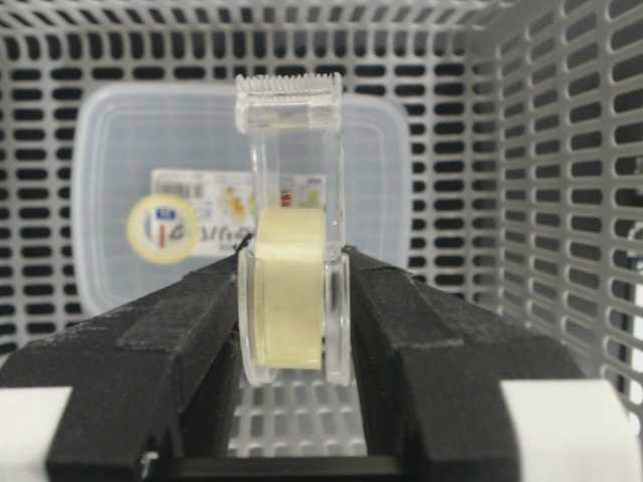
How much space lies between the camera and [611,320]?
54.4 cm

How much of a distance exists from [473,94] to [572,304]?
0.582 ft

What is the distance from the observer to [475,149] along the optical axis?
49.3 cm

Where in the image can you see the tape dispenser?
(293,302)

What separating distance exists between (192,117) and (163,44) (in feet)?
0.347

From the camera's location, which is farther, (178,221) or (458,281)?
(458,281)

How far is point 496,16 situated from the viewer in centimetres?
44.1

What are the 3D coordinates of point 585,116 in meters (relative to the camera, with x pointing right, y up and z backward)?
(0.167, 0.073, -0.386)

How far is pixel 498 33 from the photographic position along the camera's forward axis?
0.451 m

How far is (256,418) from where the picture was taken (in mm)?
425

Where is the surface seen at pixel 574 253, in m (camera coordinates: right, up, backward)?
(0.170, -0.011, -0.410)

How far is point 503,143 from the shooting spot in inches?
18.33

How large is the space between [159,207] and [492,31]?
0.265 m

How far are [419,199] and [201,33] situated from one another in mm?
204

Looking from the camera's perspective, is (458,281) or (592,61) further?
(458,281)

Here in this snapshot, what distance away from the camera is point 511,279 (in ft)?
1.538

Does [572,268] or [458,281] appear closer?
[572,268]

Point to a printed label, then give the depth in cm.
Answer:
(202,222), 40.1 cm

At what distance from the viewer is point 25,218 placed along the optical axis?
0.479 m
